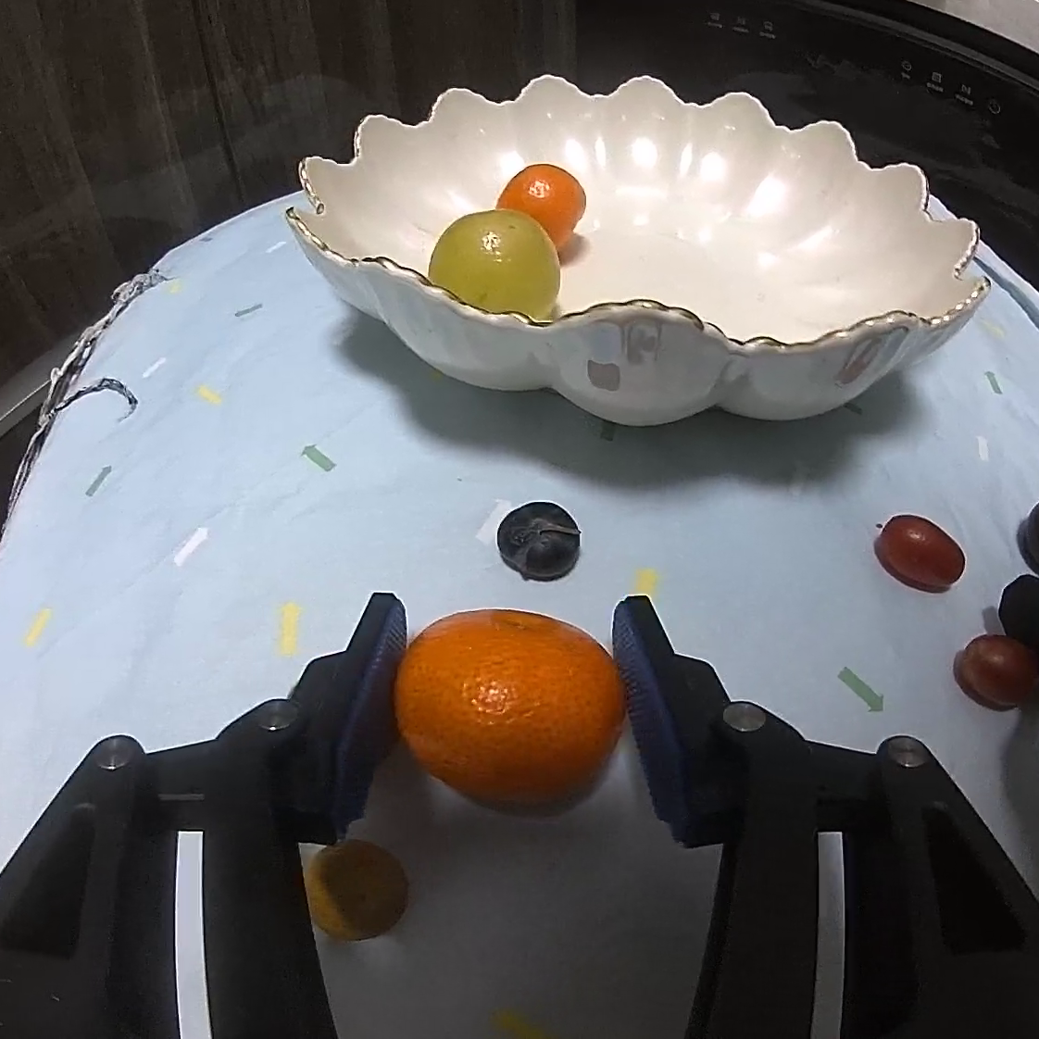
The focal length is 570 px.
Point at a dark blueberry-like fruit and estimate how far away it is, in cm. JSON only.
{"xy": [539, 539], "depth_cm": 14.7}
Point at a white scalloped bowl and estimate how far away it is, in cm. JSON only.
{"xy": [744, 268], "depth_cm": 24.5}
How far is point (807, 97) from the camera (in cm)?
38.6
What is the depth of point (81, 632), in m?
0.136
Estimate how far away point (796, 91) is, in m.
0.389
